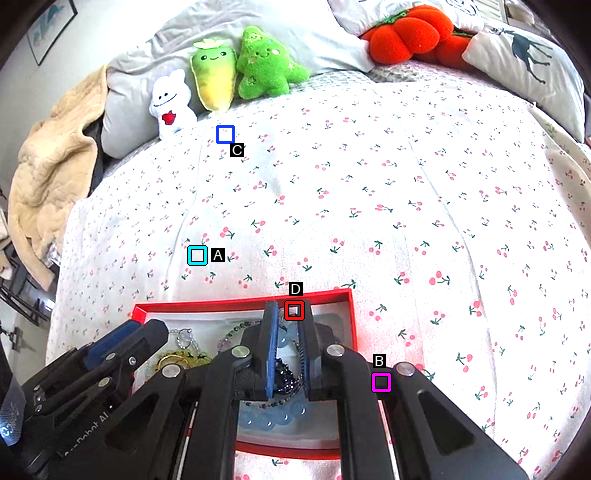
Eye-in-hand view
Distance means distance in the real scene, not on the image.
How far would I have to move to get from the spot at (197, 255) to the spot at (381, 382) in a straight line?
~22.0 cm
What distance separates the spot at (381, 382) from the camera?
~6.6 cm
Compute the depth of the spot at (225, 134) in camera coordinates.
~32.3 cm
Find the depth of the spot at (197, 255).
~23.5 cm
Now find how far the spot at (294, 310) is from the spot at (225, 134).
~31.0 cm
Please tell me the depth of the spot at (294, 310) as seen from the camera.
~13.5 cm
